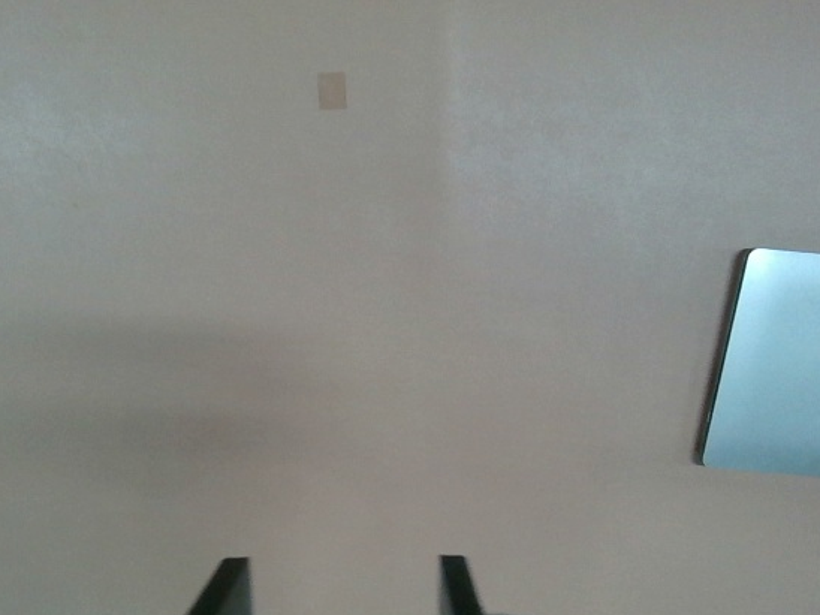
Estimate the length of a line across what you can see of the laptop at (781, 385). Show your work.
Physical size ≈ 21.0 cm
Opposite edges: (774, 471), (793, 252)
Apparent size = √((793 − 774)² + (471 − 252)²) = 220 px
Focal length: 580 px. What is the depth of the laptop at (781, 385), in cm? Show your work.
Depth = focal length × physical size ÷ apparent size = 580 × 21.0 ÷ 220 = 55.4 cm
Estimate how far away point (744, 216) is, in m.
0.51
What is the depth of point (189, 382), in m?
0.55
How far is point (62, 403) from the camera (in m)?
0.56
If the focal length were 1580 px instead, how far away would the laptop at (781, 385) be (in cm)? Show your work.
Depth = focal length × physical size ÷ apparent size = 1580 × 21.0 ÷ 220 = 150.8 cm
